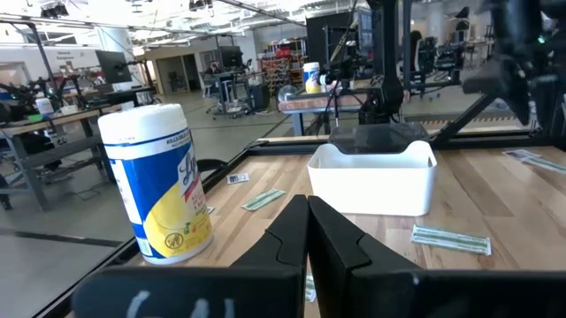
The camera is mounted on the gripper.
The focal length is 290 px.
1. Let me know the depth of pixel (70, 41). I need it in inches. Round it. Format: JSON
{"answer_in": 172}
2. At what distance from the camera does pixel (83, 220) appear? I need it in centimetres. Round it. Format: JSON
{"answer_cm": 245}
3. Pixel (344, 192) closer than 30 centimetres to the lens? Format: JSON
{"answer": false}
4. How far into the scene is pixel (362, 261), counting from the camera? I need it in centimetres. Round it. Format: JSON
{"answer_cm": 6}
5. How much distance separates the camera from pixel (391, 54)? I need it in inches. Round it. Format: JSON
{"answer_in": 25}
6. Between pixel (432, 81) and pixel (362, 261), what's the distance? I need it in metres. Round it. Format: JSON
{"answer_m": 4.14}
